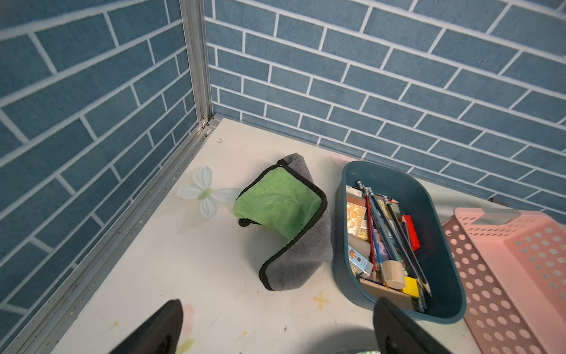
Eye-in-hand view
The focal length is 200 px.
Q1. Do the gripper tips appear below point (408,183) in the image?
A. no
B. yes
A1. B

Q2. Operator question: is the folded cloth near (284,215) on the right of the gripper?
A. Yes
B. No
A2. A

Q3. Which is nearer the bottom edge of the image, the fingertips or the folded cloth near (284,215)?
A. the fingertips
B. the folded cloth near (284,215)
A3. A

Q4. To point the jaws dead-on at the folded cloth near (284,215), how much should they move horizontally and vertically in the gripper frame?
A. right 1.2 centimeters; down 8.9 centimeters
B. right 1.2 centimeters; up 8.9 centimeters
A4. A

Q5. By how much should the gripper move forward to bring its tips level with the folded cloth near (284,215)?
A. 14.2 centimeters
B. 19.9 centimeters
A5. B

